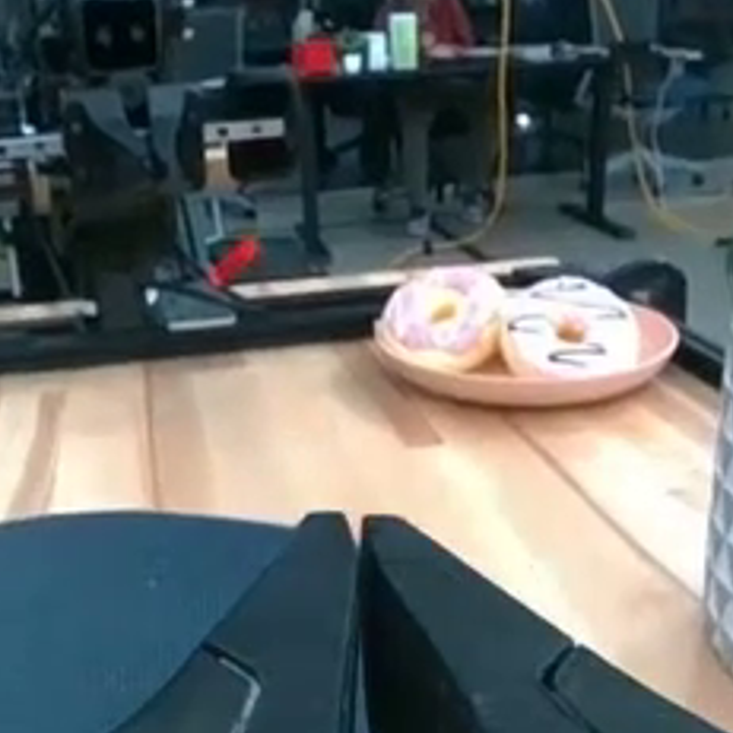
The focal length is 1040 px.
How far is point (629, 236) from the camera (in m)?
4.369
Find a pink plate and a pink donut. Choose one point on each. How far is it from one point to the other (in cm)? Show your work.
Pink plate: pixel (487, 385), depth ≈ 61.8 cm
Pink donut: pixel (439, 322), depth ≈ 67.7 cm
Offset across the image ≈ 4.6 cm
Depth offset = 67.7 − 61.8 = 5.9 cm
Straight-line distance = √(offset across the image² + depth offset²) = √(4.6² + 5.9²) = 7.5 cm
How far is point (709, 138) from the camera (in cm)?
462.9
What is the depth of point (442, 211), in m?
4.807
